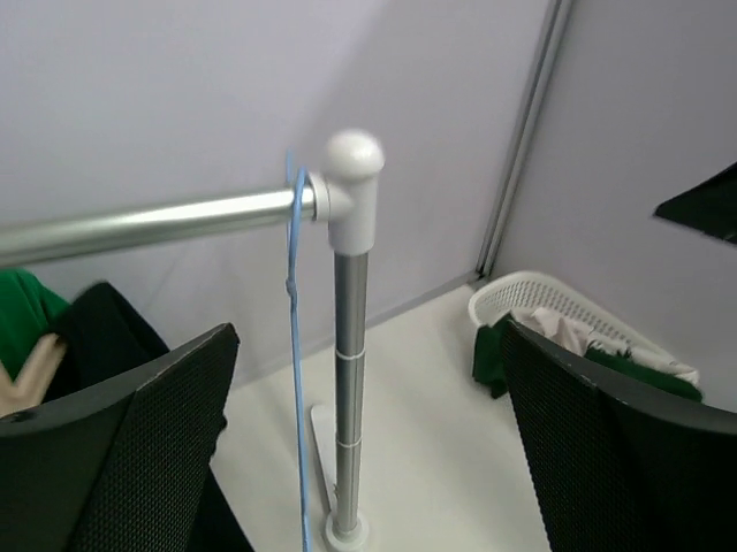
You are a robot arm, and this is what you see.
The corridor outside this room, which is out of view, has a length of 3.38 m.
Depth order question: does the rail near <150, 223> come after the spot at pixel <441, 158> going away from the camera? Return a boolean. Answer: False
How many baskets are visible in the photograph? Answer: One basket
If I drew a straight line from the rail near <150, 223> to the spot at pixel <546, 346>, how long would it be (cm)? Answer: 16.6 cm
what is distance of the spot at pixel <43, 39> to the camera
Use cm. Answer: 36.0 cm
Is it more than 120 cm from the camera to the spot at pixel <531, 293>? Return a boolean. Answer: False
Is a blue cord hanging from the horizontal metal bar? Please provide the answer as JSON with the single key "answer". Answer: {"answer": "yes"}
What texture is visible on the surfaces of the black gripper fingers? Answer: A fine, ridged texture
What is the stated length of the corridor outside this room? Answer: The corridor is stated to be 3.38 m long.
